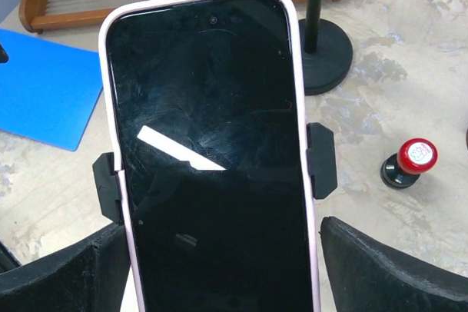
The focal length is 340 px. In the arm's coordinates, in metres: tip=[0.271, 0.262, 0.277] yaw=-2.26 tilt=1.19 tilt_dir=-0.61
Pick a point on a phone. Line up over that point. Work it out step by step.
Phone: at (201, 61)
Where the gripper would land: (227, 222)
Gap right in the picture ≈ -0.002 m
Gap up in the picture ≈ 0.051 m
Picture right, in the arm's axes = (cos(yaw), sin(yaw)) = (cos(-2.26), sin(-2.26)) = (-0.636, -0.772)
Picture up, in the arm's axes = (-sin(yaw), cos(yaw)) = (0.772, -0.636)
Move = gap right · picture right + gap up · picture up = -0.002 · (-0.636, -0.772) + 0.051 · (0.772, -0.636) = (0.041, -0.031) m
Goal = tip + move = (0.271, 0.262) + (0.041, -0.031) = (0.312, 0.231) m
Distance to move = √(0.041² + (-0.031)²) = 0.051 m
Lined up to begin with (within 0.02 m)? 0.051 ≥ 0.02, so no
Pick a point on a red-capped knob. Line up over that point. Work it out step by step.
Red-capped knob: at (418, 152)
Where the gripper would land: (227, 222)
Gap right in the picture ≈ 0.155 m
Gap up in the picture ≈ 0.099 m
Picture right, in the arm's axes = (cos(yaw), sin(yaw)) = (cos(-2.26), sin(-2.26)) = (-0.636, -0.772)
Picture up, in the arm's axes = (-sin(yaw), cos(yaw)) = (0.772, -0.636)
Move = gap right · picture right + gap up · picture up = 0.155 · (-0.636, -0.772) + 0.099 · (0.772, -0.636) = (-0.022, -0.183) m
Goal = tip + move = (0.271, 0.262) + (-0.022, -0.183) = (0.249, 0.079) m
Distance to move = √((-0.022)² + (-0.183)²) = 0.184 m
Lined up to begin with (within 0.02 m)? 0.184 ≥ 0.02, so no
